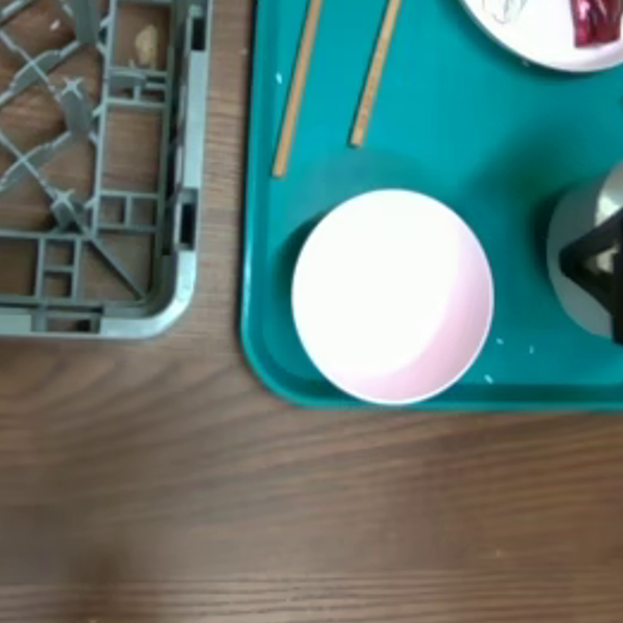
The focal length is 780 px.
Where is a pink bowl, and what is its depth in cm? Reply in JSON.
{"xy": [395, 273], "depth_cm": 46.4}
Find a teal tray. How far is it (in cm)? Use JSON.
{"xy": [500, 130], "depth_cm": 52.0}
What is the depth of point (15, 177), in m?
0.422
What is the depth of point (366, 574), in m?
0.467
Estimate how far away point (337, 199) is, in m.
0.483
